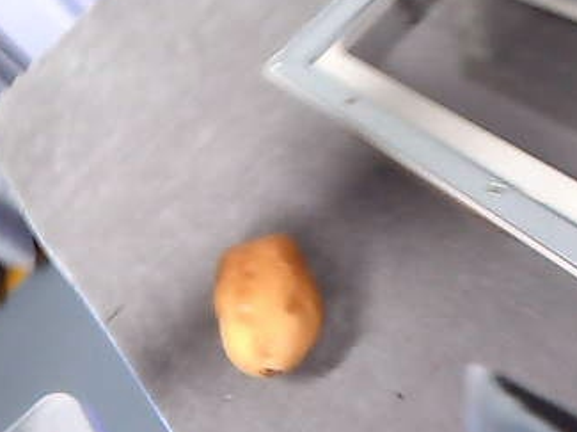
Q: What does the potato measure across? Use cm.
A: 6.3
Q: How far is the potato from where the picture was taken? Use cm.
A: 45.6
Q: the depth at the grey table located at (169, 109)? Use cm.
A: 67.5
